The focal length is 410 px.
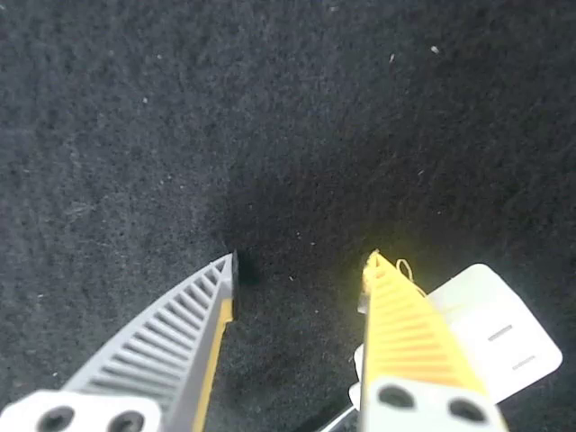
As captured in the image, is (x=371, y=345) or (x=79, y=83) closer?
(x=371, y=345)

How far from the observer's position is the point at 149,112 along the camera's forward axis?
0.11m

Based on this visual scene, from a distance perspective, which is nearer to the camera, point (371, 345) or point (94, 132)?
point (371, 345)

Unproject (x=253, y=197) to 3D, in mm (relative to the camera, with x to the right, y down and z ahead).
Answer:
(-7, -4, 121)

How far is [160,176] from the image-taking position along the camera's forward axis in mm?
119

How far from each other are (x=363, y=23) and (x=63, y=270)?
11.4cm

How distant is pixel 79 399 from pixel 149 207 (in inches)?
2.48

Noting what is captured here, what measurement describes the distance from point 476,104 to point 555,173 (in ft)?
0.10

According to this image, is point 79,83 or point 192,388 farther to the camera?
point 79,83

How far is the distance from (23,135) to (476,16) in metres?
0.13

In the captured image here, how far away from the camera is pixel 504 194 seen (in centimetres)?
12.0

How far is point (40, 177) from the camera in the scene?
12.0 centimetres

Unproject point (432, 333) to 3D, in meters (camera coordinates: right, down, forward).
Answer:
(0.034, 0.027, 0.089)

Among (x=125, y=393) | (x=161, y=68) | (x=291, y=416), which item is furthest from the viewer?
(x=291, y=416)

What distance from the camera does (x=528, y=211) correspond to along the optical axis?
0.12 m

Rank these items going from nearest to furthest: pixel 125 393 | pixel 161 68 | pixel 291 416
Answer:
pixel 125 393
pixel 161 68
pixel 291 416

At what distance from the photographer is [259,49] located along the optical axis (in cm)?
10.8

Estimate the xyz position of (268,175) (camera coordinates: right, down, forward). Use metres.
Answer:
(-0.003, -0.010, 0.119)

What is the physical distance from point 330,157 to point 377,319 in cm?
4.7

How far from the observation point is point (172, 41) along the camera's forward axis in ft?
0.35

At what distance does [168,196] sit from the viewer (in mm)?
121

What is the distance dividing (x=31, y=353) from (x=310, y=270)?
98 millimetres

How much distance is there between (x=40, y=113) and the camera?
114 millimetres
